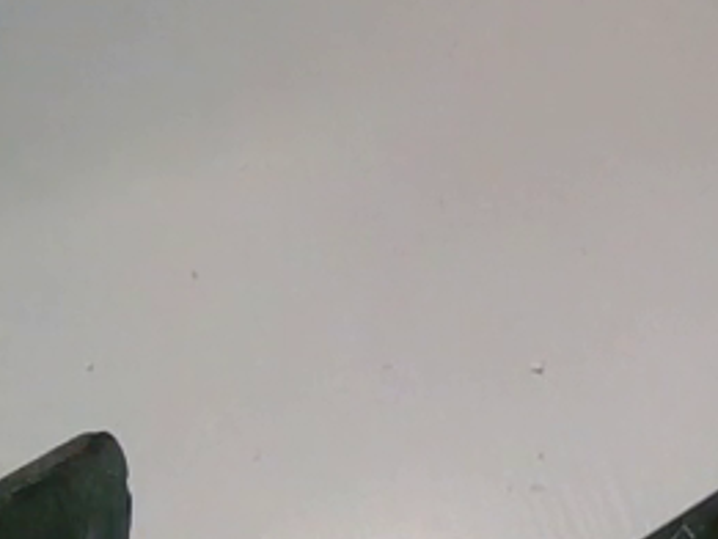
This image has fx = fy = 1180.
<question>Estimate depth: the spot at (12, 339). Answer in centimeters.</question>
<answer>30.4</answer>
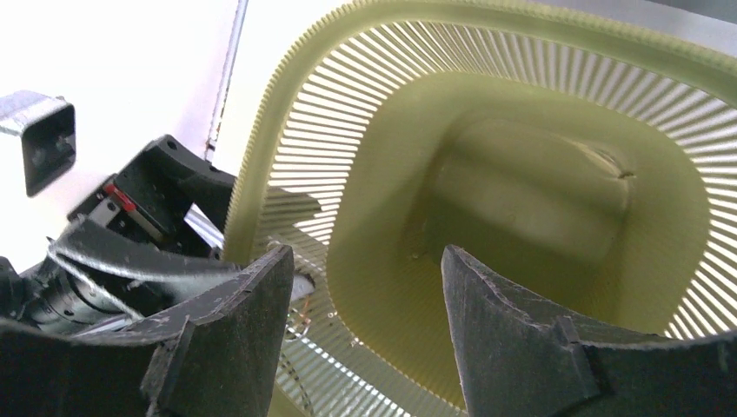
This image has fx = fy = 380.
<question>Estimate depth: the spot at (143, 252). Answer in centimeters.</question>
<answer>19.0</answer>
